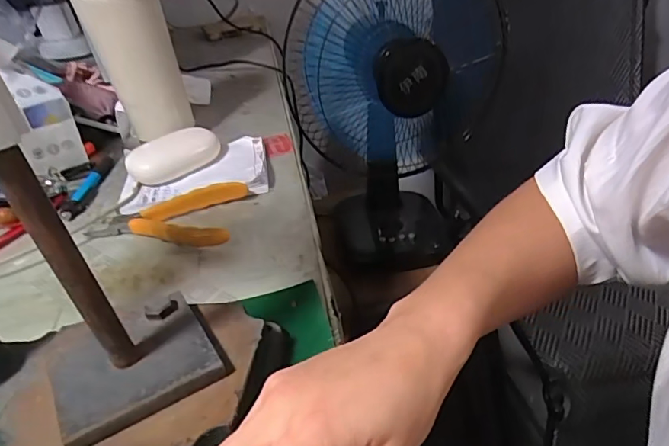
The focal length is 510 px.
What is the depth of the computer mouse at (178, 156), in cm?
53.0
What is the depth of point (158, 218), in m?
0.446
